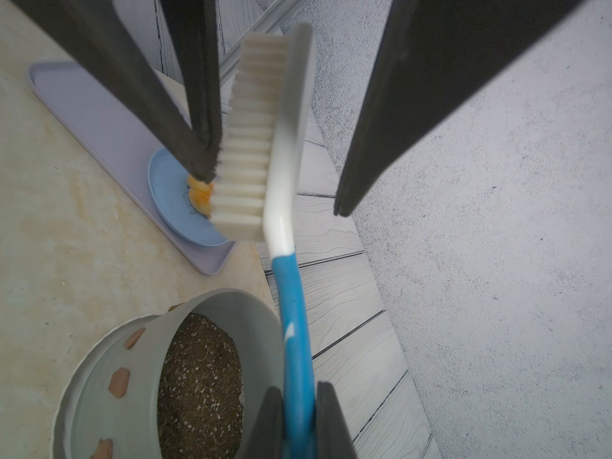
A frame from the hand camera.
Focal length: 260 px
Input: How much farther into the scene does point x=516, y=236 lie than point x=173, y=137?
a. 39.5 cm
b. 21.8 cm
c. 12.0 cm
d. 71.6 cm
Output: a. 39.5 cm
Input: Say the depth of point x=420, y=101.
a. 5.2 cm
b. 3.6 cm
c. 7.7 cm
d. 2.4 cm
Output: a. 5.2 cm
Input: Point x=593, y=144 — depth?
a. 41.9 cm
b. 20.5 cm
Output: a. 41.9 cm
